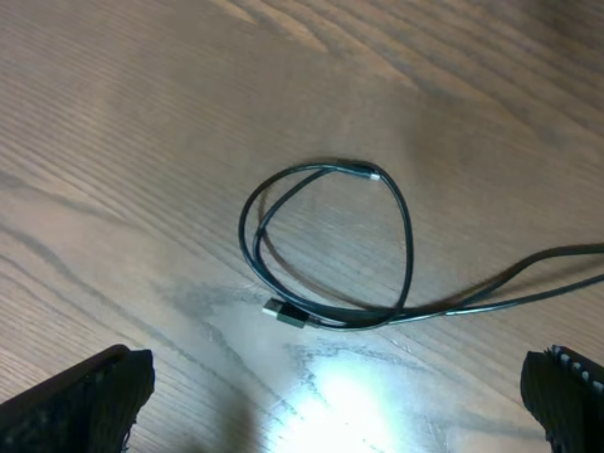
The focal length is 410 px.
distance from camera to the point at 116,30? (Unit: cm)
=> about 34.0 cm
For this image, determine the depth of the point at 149,32. (Unit: cm)
=> about 33.4 cm
depth of the point at 10,38
(Unit: cm)
=> about 36.3 cm
Estimate the distance that separates the point at 540,247 and the point at 498,159. (Unit: cm)
=> about 6.8 cm
the depth at the point at 540,247? (Unit: cm)
=> about 26.9 cm
What's the straight distance from the point at 303,321 over to the point at 434,225? (Unit: cm)
=> about 11.8 cm
